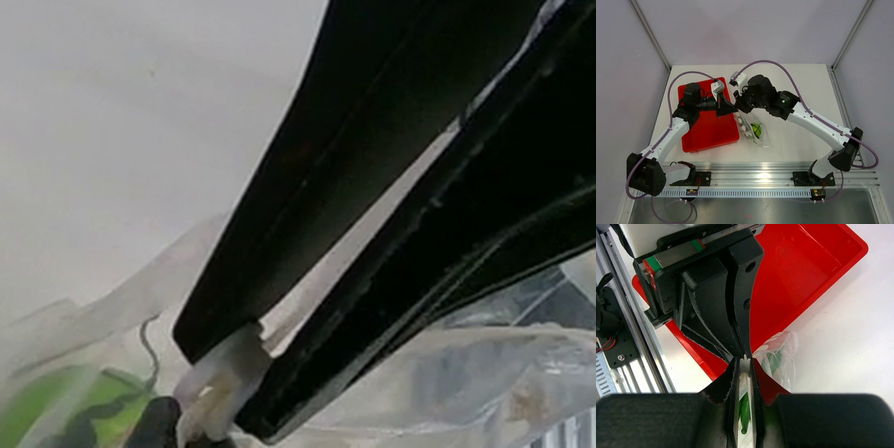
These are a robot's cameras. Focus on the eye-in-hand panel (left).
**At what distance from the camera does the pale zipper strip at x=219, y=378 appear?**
12.0 centimetres

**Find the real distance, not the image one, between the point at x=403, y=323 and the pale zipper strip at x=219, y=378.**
2.9 centimetres

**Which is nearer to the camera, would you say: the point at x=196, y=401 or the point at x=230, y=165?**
the point at x=196, y=401

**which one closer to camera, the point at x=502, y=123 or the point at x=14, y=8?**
the point at x=502, y=123

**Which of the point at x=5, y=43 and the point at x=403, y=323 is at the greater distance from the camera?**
the point at x=5, y=43

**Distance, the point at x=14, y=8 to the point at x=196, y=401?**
47.7 centimetres

